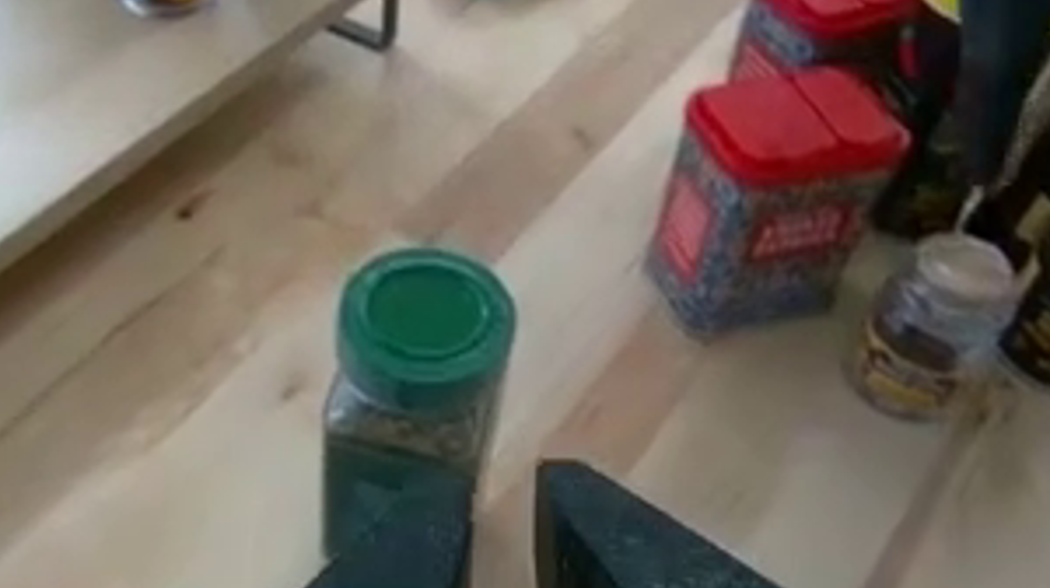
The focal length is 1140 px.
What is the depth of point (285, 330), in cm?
41.5
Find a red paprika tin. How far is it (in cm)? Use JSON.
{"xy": [789, 152], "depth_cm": 36.4}
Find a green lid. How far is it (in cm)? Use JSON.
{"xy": [425, 316], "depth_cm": 27.2}
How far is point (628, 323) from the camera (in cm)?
42.4
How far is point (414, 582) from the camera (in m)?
0.079
